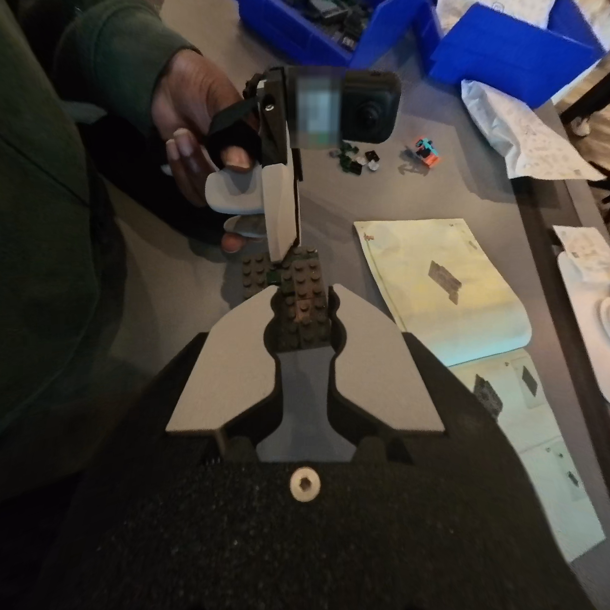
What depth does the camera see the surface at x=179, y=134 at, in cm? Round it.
17
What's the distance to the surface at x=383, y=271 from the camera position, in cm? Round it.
30
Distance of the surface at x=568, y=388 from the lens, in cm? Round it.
32
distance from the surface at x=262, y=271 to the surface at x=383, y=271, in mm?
183
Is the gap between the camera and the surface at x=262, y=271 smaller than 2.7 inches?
nope
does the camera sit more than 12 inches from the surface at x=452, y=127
yep
